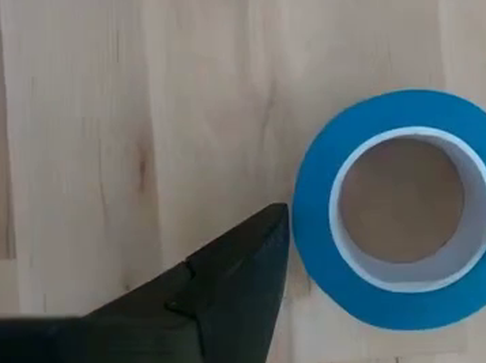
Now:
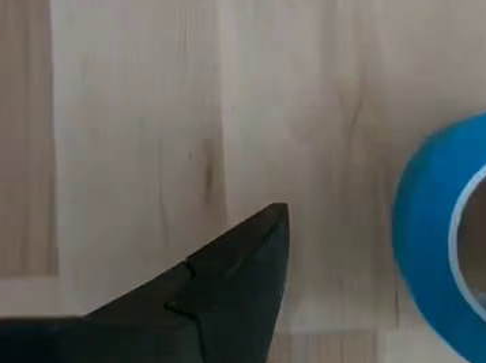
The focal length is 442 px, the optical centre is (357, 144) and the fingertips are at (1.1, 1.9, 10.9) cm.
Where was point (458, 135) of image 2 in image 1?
[339, 122]
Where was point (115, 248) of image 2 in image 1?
[63, 232]
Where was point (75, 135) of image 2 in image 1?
[26, 137]
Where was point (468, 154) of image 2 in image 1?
[346, 137]
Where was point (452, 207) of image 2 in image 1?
[332, 180]
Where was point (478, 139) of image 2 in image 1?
[354, 124]
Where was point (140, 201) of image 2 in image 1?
[83, 191]
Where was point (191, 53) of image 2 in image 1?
[123, 63]
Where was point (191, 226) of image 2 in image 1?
[127, 212]
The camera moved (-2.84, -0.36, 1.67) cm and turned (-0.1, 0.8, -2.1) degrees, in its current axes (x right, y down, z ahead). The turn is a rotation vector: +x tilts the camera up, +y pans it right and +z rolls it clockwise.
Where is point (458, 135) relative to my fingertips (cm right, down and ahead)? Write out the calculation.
Same point in image 1: (339, 122)
Lens distortion: small
Corrected for the turn = (339, 122) rotated by (0.1, -0.8, 2.1) degrees = (334, 120)
Disparity in x = 334 - 458 = -124 px
Pixels from centre = 334 - 357 = -23 px
Depth = (focal length * move right - pixels from centre * move ahead) / disparity = (442 * (-2.84) - (-23) * 1.67) / (-124) = (-1255.28 - (-38.41)) / (-124) = -1216.87 / (-124) = 9.8 cm
Right of the camera = (x - centre x) * depth / focal length = (458 - 357) * 9.8 / 442 = 2.2 cm
Down from the camera = (y - centre y) * depth / focal length = (135 - 144) * 9.8 / 442 = -0.2 cm
From the fingertips = (right, down, depth) - fingertips = (2.2, -0.2, 9.8) - (1.1, 1.9, 10.9) = (1.1, -2.1, -1.1) cm
Between the fingers? no
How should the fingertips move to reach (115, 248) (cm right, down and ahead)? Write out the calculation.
Same point in image 1: (63, 232)
Lens distortion: small
Corrected for the turn = (63, 232) rotated by (0.1, -0.8, 2.1) degrees = (51, 221)
Disparity in x = 51 - 115 = -64 px
Pixels from centre = 51 - 357 = -306 px
Depth = (focal length * move right - pixels from centre * move ahead) / disparity = (442 * (-2.84) - (-306) * 1.67) / (-64) = (-1255.28 - (-511.02)) / (-64) = -744.26 / (-64) = 11.6 cm
Right of the camera = (x - centre x) * depth / focal length = (115 - 357) * 11.6 / 442 = -6.4 cm
Down from the camera = (y - centre y) * depth / focal length = (248 - 144) * 11.6 / 442 = 2.7 cm
From the fingertips = (right, down, depth) - fingertips = (-6.4, 2.7, 11.6) - (1.1, 1.9, 10.9) = (-7.5, 0.8, 0.7) cm
Between the fingers? no
